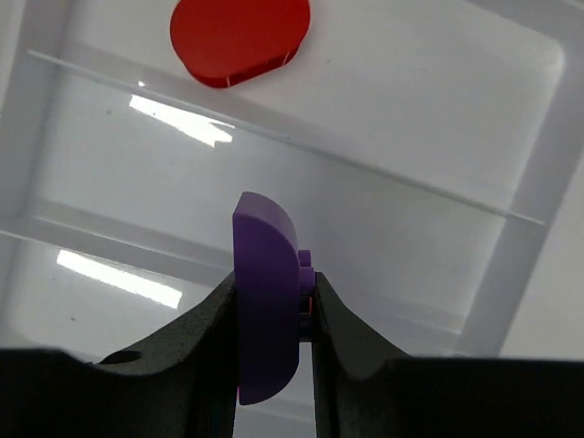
Q1. Give me the range from the camera to the point at (432,108).
A: 0.482 m B: 0.229 m
A1. B

Q2. At what distance from the camera does the purple brick @ (262,247) appear?
A: 0.055 m B: 0.118 m
A2. B

Q3. Please tell me the depth of the point at (424,304) as seen from the camera.
A: 0.380 m B: 0.248 m C: 0.892 m D: 0.582 m
A3. B

Q4. From the camera's viewpoint, is the point at (147,295) closer in than the point at (249,374)?
A: Yes B: No
A4. B

Q5. Work out how far the point at (30,171) is from the camera's viewpoint.
A: 0.131 m B: 0.082 m C: 0.211 m
A5. C

Q6. Camera distance of the point at (161,276)?
A: 0.229 m B: 1.332 m C: 0.741 m D: 0.412 m
A6. A

